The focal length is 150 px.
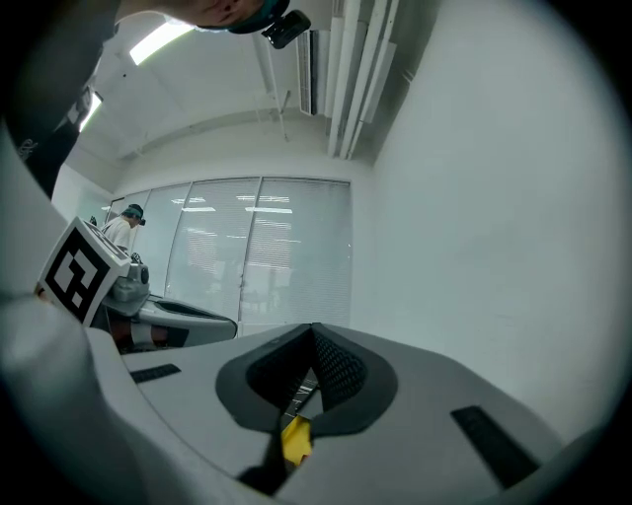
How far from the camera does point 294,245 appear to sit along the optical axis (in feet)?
5.002

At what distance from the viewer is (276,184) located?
1.672 meters

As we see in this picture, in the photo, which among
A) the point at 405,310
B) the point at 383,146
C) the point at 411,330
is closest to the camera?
the point at 411,330

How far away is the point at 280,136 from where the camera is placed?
1.831 m

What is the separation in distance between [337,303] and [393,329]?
0.580 m

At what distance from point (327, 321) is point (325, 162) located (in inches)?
72.76

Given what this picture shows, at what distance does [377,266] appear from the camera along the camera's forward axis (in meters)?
1.430

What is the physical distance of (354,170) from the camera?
5.584 ft

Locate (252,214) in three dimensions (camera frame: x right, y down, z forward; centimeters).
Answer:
(-71.8, -41.5, 158.5)

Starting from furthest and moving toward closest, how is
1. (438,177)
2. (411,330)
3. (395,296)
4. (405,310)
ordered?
(395,296) > (405,310) > (411,330) > (438,177)

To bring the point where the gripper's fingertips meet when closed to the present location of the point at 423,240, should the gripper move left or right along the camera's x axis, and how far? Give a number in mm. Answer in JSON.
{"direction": "right", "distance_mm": 651}

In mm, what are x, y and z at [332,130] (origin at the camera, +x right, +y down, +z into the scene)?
(178, -1320, 1368)

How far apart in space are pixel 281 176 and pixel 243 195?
52.3 cm

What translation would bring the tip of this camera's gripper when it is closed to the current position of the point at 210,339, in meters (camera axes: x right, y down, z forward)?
(-0.096, 0.034, 0.010)

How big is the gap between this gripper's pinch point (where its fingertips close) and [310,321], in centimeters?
141.4

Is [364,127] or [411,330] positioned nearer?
[411,330]

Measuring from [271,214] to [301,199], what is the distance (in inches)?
15.01

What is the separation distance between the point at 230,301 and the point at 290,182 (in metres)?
1.490

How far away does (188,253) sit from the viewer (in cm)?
149.0

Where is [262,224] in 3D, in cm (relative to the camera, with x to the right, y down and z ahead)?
(-58.9, -29.4, 156.9)

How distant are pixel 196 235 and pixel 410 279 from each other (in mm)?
2223

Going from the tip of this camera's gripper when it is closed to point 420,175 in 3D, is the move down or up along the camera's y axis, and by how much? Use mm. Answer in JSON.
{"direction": "up", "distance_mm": 552}

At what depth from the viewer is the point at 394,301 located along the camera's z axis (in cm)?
103.5

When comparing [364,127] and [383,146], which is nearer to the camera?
[383,146]

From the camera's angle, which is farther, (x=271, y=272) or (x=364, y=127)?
(x=364, y=127)

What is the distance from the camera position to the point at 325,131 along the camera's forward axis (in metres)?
1.840

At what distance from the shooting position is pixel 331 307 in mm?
1401
